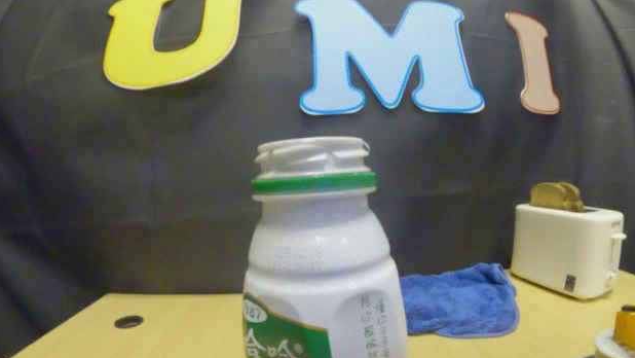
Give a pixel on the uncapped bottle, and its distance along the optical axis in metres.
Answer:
[324,323], 0.082 metres

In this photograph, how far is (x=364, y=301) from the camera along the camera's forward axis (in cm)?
8.7

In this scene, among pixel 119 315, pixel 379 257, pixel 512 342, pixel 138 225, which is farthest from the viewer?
pixel 138 225

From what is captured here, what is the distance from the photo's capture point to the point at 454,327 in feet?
1.292

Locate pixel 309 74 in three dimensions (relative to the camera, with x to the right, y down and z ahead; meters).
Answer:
(-0.015, -0.230, 0.607)

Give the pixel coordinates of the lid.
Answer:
(619, 353)

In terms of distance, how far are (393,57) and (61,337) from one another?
2.778 feet

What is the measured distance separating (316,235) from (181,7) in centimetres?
75.0

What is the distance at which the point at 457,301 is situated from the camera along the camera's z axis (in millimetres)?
451

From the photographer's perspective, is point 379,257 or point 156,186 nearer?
point 379,257

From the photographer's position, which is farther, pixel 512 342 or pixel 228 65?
pixel 228 65

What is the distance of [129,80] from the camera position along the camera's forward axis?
58.0cm

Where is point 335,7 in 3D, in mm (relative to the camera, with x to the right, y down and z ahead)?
(35, -418, 613)

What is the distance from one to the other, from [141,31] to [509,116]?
0.839 meters

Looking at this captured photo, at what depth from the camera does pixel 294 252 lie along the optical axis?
0.290ft

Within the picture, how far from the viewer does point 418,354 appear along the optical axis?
1.141ft

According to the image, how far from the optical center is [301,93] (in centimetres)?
60.5

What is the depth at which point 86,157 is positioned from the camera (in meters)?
0.569

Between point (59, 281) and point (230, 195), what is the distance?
1.614 ft
